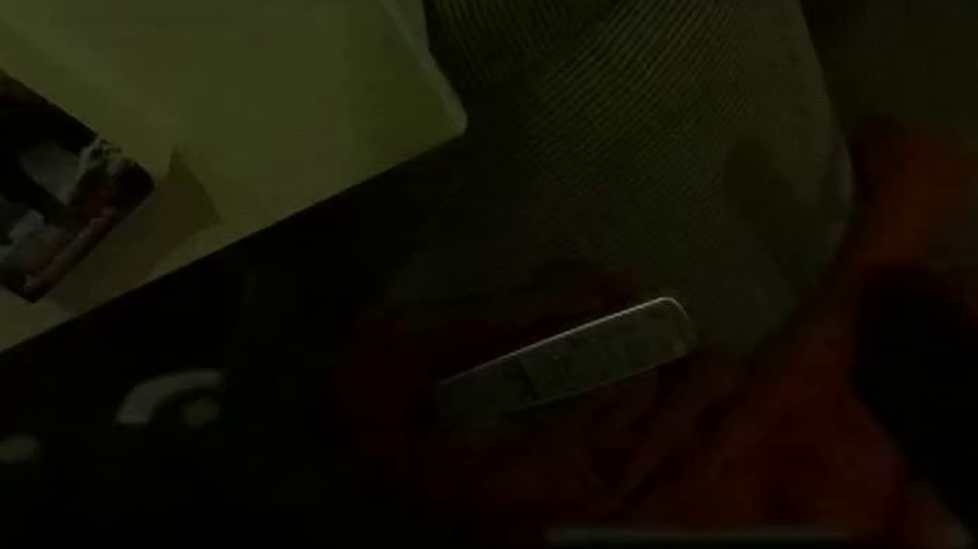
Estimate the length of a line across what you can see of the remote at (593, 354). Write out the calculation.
Real size ≈ 16.4 cm
Edge pixels: (439, 410), (691, 320)
Size in pixels = √((691 - 439)² + (410 - 320)²) = 268 px
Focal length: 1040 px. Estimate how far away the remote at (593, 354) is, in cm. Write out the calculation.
Distance = focal length × real size / size in pixels = 1040 × 16.4 / 268 = 63.6 cm
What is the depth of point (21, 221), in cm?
46.9
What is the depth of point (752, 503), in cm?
65.5
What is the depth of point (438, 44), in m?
0.611
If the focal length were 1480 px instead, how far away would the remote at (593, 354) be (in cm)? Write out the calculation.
Distance = focal length × real size / size in pixels = 1480 × 16.4 / 268 = 90.6 cm
